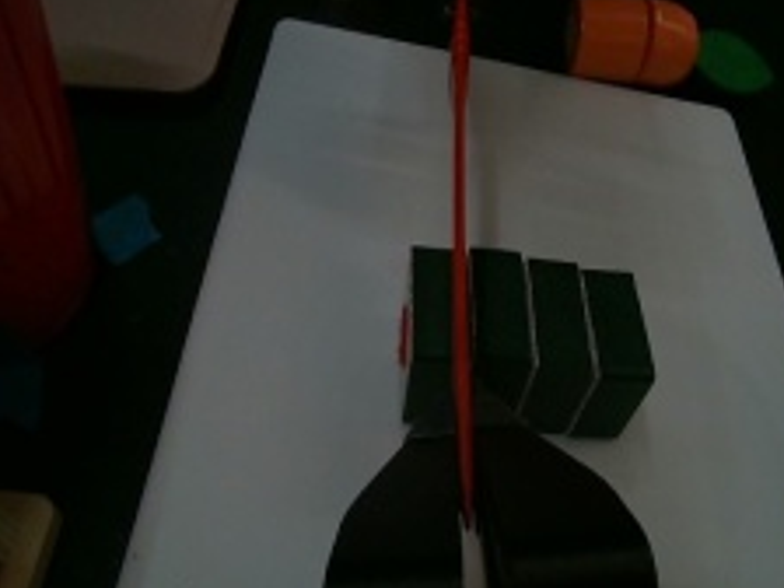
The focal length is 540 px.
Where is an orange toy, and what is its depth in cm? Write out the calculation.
Location: (642, 33)
Endpoints: (567, 31), (699, 48)
Size in the image = √((699 − 567)² + (48 − 31)²) = 133 px
Physical size ≈ 7.9 cm
Distance from the camera = focal length × physical size / size in the image = 540 × 7.9 / 133 = 32.1 cm
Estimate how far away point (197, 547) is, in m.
0.18
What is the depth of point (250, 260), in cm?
22.9
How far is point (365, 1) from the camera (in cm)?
32.2
